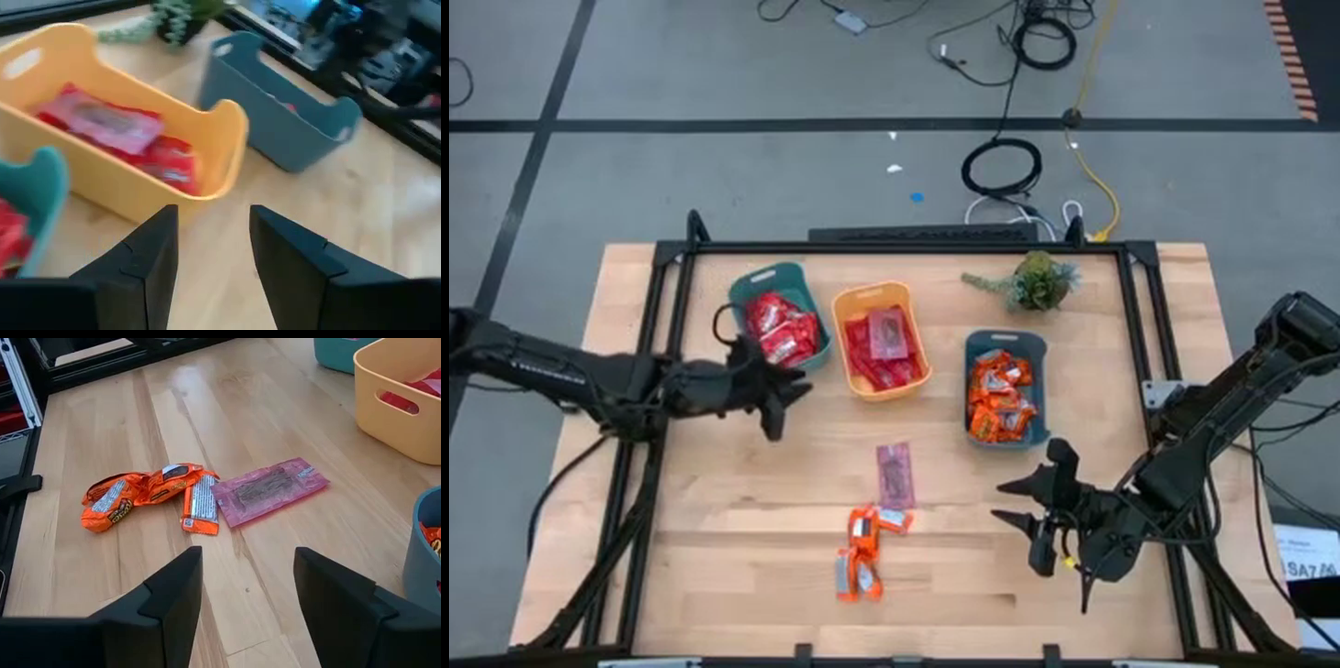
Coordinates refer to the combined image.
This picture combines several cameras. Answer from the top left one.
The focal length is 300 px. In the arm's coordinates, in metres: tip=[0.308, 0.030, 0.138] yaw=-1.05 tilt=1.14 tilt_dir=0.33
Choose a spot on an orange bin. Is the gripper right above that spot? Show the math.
Orange bin: pixel (108, 119)
Where the gripper would land: (127, 326)
Offset right in the picture ≈ -0.050 m
Offset up in the picture ≈ 0.167 m
Picture right, in the arm's axes = (cos(yaw), sin(yaw)) = (cos(-1.05), sin(-1.05)) = (0.498, -0.867)
Picture up, in the arm's axes = (-sin(yaw), cos(yaw)) = (0.867, 0.498)
Move = offset right · picture right + offset up · picture up = -0.050 · (0.498, -0.867) + 0.167 · (0.867, 0.498) = (0.120, 0.127) m
Target = tip + move = (0.308, 0.030) + (0.120, 0.127) = (0.428, 0.157) m
Length of the move = √(0.120² + 0.127²) = 0.175 m
Lined up (within 0.02 m)? 0.175 ≥ 0.02, so no
